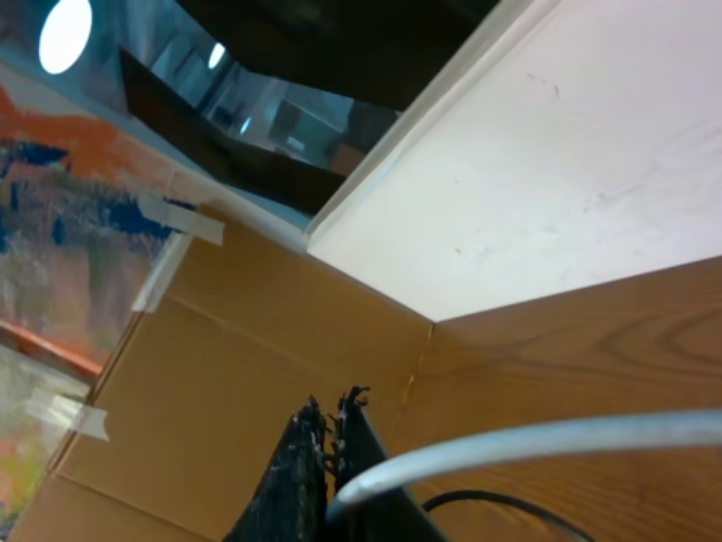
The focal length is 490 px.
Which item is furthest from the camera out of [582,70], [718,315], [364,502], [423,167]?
[423,167]

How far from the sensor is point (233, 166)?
0.997 metres

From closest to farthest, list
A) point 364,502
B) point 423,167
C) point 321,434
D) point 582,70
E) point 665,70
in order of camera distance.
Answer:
point 364,502 → point 321,434 → point 665,70 → point 582,70 → point 423,167

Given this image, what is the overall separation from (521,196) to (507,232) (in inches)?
3.75

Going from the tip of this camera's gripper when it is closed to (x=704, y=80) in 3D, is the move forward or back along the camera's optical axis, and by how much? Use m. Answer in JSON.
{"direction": "forward", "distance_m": 0.321}

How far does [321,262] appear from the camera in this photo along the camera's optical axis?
1124mm

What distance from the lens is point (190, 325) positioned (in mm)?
990

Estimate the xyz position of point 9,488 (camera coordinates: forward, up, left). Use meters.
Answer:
(0.819, -0.394, 0.635)

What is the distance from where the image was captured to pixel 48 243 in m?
0.926

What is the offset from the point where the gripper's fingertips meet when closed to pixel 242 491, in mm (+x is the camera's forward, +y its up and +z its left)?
(870, -410, 230)

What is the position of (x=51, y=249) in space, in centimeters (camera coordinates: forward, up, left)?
(92.6, 4.4, 62.4)

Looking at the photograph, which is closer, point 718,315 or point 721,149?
point 721,149

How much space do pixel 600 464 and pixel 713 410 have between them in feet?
0.448

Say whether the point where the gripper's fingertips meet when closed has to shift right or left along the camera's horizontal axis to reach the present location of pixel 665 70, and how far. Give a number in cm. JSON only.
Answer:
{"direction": "right", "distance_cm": 25.5}

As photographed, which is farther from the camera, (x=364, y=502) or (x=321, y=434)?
(x=321, y=434)

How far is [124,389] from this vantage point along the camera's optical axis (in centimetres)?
92.1

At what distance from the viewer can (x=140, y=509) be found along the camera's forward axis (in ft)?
2.921

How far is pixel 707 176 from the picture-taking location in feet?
1.633

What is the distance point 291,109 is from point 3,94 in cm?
69.1

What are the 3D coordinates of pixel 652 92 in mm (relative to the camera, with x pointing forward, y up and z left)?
(440, 153, -248)

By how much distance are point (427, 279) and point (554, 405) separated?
351mm

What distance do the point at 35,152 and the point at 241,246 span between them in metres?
0.470

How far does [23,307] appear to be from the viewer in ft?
2.909

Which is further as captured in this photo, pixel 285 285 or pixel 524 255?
pixel 285 285

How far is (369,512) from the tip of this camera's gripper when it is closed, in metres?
0.035

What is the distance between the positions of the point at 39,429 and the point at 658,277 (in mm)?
1038

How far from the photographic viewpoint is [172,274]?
99.9cm
